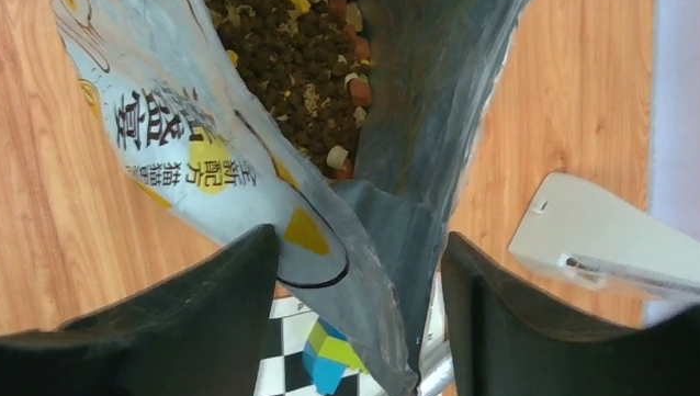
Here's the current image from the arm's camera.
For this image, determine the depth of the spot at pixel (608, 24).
About 50.8 centimeters from the camera.
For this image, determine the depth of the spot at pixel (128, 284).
About 37.3 centimeters from the camera.
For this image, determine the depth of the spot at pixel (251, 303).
About 12.3 centimeters from the camera.
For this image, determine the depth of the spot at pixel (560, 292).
About 55.5 centimeters from the camera.
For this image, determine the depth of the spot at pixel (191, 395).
About 8.5 centimeters from the camera.
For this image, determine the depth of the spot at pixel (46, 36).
About 32.3 centimeters from the camera.
